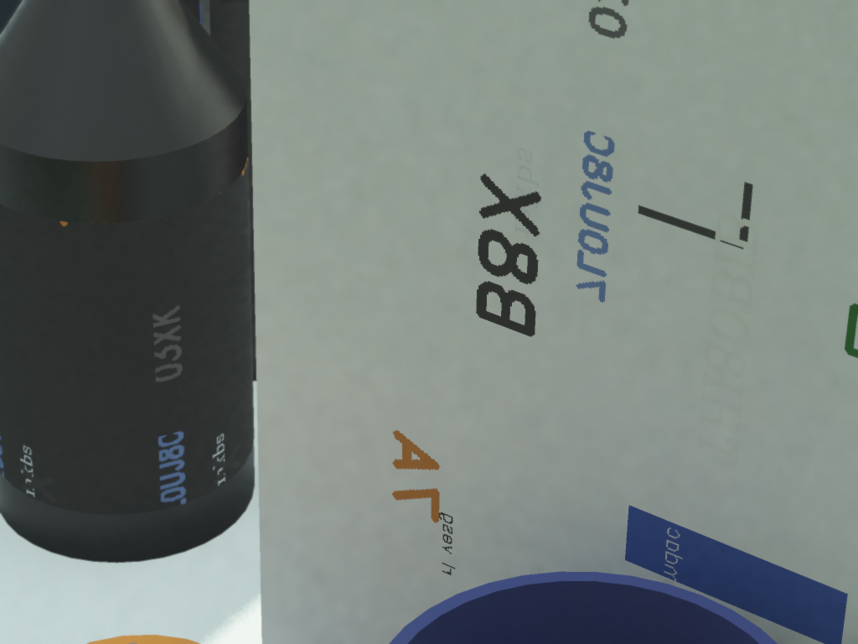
Estimate the true distance between pixel (540, 11) and pixel (291, 84). (in meters)
Roughly 0.066 m.

quick q: pixel (537, 229) farther from cam than pixel (67, 69)?
No.

Pixel (55, 231) vs pixel (291, 84): is the first one nearer the camera?
No.

Let me know the depth of pixel (338, 306). (in meters)
It's roughly 0.543 m from the lens.

Estimate depth: pixel (856, 454). (in meters)
About 0.479 m.

